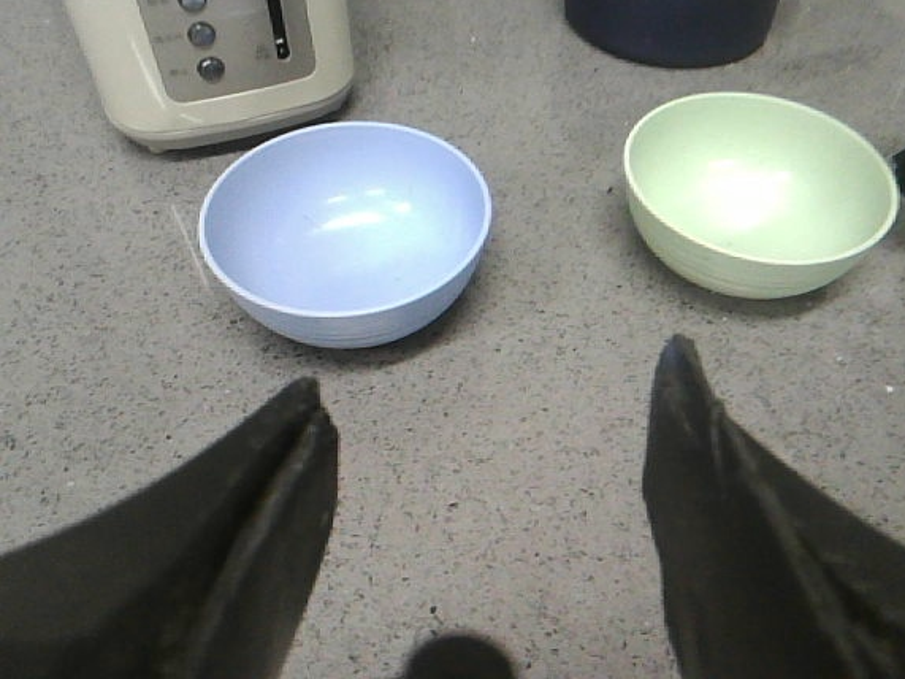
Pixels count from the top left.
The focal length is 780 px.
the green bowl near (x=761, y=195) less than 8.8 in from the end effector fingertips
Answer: Nope.
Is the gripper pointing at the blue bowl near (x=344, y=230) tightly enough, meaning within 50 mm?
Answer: Nope.
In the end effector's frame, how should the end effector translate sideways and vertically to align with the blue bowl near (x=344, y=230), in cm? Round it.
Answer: 8 cm left and 6 cm down.
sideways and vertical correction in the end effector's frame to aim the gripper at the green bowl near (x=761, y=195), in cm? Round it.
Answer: 15 cm right and 5 cm down.
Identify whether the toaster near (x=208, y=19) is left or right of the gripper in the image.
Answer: Left.
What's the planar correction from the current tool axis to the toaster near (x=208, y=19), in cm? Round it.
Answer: 15 cm left and 5 cm up.
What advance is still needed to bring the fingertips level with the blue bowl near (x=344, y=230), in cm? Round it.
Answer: 30 cm.
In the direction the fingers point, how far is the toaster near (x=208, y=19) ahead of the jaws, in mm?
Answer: 333 mm.
